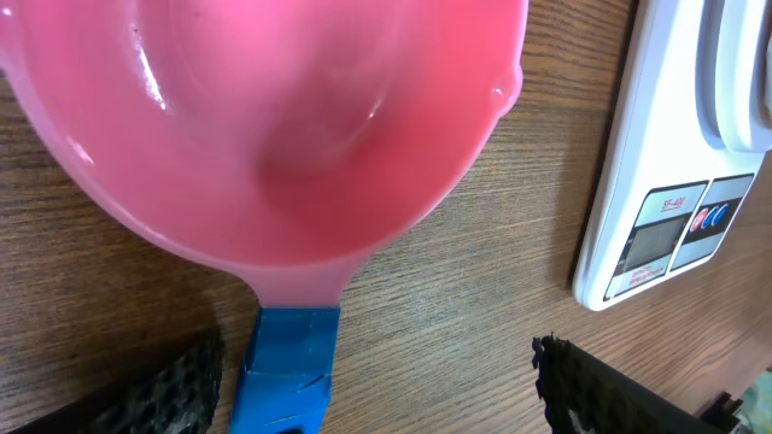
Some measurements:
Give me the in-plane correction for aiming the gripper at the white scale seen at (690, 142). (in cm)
Right 13.1 centimeters; up 2.8 centimeters

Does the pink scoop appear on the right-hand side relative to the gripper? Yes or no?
No

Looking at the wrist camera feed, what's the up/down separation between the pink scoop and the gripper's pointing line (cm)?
Up 5.3 centimeters

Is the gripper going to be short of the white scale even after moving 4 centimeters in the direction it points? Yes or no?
Yes

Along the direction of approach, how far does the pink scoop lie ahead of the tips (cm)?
1.5 centimeters

